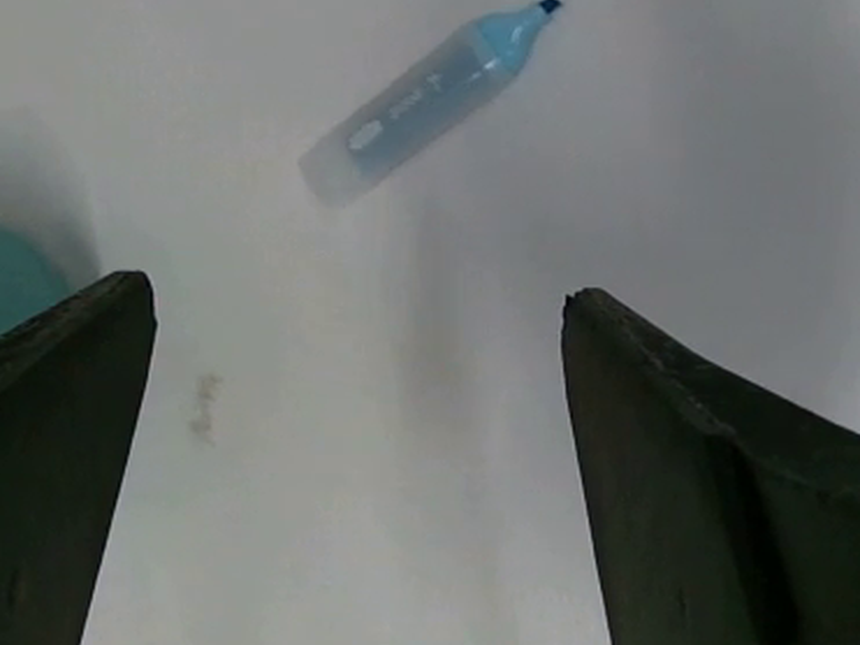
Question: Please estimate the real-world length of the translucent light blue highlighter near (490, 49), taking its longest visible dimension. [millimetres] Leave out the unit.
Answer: 106

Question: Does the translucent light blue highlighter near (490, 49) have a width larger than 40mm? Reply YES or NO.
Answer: NO.

